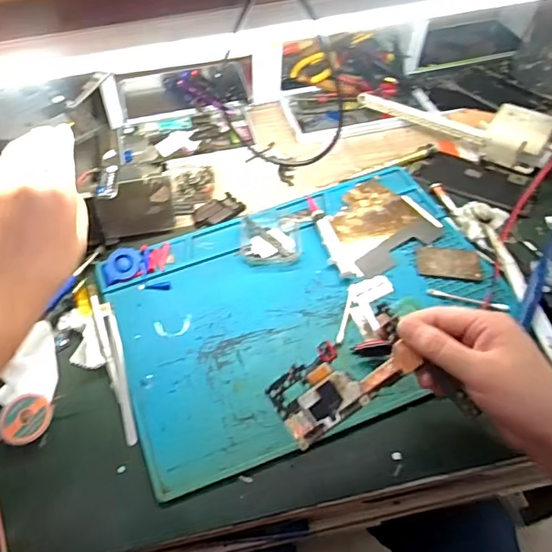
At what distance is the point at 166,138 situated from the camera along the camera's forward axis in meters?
0.651

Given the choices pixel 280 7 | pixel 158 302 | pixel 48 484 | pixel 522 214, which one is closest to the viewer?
pixel 280 7

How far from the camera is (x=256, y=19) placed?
1.181ft

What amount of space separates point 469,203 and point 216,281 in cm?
29.4

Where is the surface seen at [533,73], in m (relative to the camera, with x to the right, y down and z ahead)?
(0.344, -0.278, 0.712)

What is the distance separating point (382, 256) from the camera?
0.550m

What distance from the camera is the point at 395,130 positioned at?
0.665 m

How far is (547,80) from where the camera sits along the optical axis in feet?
2.306

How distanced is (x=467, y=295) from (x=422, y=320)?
0.144 metres

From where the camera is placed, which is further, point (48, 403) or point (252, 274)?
point (252, 274)

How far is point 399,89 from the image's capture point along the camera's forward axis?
718mm

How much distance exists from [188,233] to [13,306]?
243 millimetres

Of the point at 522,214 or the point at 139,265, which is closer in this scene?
the point at 139,265

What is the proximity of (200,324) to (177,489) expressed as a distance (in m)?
0.149

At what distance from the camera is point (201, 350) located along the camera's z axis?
1.568 ft

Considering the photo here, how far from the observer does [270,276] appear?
53.0cm

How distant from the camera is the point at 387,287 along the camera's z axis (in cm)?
52.7

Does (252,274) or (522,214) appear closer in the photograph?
(252,274)

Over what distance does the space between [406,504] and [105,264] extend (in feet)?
1.208

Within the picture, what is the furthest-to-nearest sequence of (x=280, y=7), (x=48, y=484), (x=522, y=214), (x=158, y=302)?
(x=522, y=214) → (x=158, y=302) → (x=48, y=484) → (x=280, y=7)

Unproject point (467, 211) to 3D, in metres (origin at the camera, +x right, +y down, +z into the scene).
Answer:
(0.204, -0.073, 0.575)

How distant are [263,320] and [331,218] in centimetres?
14.5

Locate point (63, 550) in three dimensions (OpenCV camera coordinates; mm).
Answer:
(-165, 210, 386)
